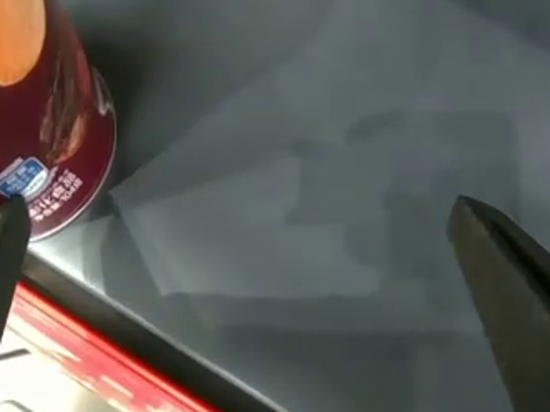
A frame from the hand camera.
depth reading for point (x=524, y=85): 17.8 centimetres
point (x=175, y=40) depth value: 16.7 centimetres
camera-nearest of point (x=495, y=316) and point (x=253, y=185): point (x=495, y=316)
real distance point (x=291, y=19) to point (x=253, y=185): 5.4 centimetres
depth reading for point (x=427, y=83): 17.4 centimetres
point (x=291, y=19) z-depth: 17.4 centimetres
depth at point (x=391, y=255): 16.1 centimetres
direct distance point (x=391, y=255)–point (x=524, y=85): 6.7 centimetres
